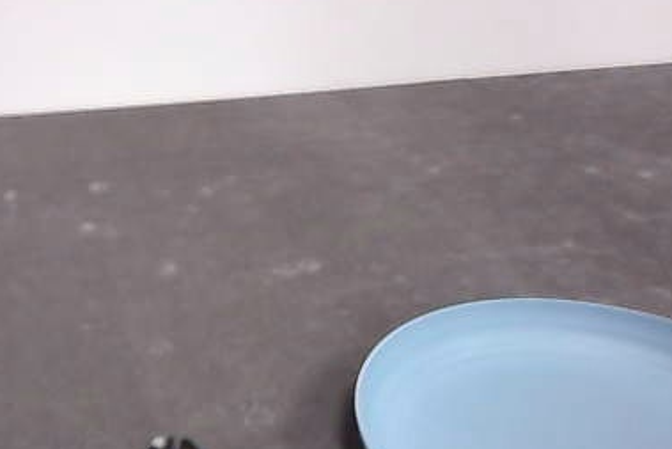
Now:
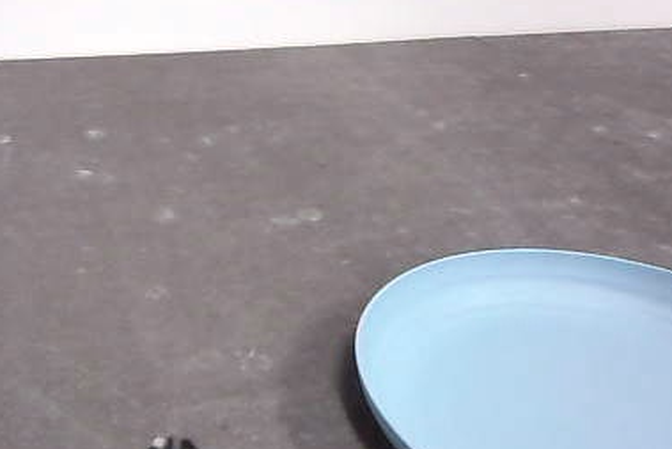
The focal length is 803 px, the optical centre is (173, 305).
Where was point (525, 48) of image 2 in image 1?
[517, 90]
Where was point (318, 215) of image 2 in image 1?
[317, 265]
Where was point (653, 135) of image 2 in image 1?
[644, 175]
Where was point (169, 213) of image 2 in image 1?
[171, 267]
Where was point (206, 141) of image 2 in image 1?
[207, 192]
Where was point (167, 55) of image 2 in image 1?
[167, 106]
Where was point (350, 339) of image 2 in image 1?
[350, 392]
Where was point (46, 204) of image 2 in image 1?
[52, 261]
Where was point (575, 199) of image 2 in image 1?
[569, 243]
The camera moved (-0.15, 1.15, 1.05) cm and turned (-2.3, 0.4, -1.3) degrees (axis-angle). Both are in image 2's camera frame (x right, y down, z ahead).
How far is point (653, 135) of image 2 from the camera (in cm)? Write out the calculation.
Match in image 1: (644, 175)
Lens distortion: small
Without the rotation = (644, 175) rotated by (2.3, -0.4, 1.3) degrees = (643, 153)
Disparity in y = 153 - 135 = 18 px
Pixels from centre = 153 - 305 = -152 px
Depth = (focal length * move down - pixels from centre * move ahead) / disparity = (803 * 1.15 - (-152) * 1.05) / 18 = (923.45 - (-159.6)) / 18 = 1083.05 / 18 = 60.2 cm
